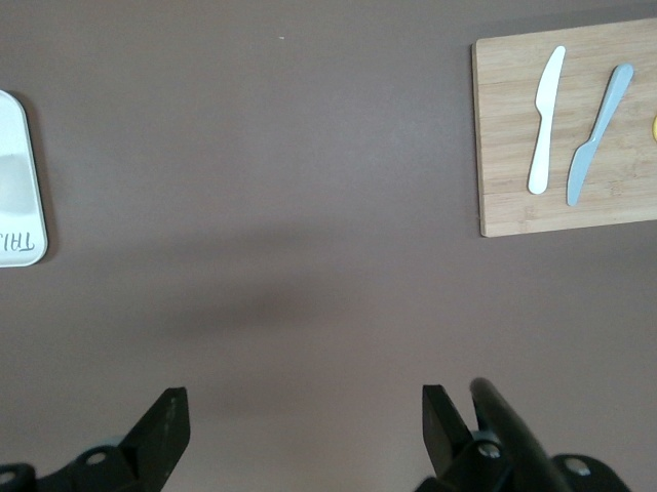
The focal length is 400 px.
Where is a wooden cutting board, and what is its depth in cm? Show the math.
Pixel: (619, 192)
Opposite edges: (563, 30), (574, 227)
Size in the image = √((574 − 563)² + (227 − 30)²) = 197 px
Physical size ≈ 23.4 cm
Depth = focal length × physical size ÷ size in the image = 400 × 23.4 ÷ 197 = 47.5 cm
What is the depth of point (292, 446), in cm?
56.1
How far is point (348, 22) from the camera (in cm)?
47.3
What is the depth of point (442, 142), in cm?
49.6
